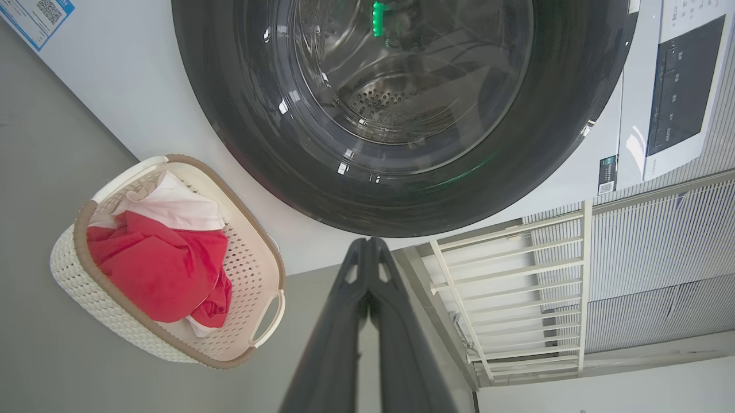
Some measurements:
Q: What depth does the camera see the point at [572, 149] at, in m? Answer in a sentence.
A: The estimated depth of the point at [572, 149] from the camera is 0.334 meters.
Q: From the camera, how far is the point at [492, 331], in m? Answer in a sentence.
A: From the lens, the point at [492, 331] is about 1.985 meters away.
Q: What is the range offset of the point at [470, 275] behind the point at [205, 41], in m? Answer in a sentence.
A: The point at [470, 275] sits deeper in the scene than the point at [205, 41], by 1.468 meters.
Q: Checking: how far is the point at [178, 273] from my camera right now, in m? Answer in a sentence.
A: From the lens, the point at [178, 273] is about 0.376 meters away.
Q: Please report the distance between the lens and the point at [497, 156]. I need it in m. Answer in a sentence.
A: The camera is separated from the point at [497, 156] by 0.365 meters.
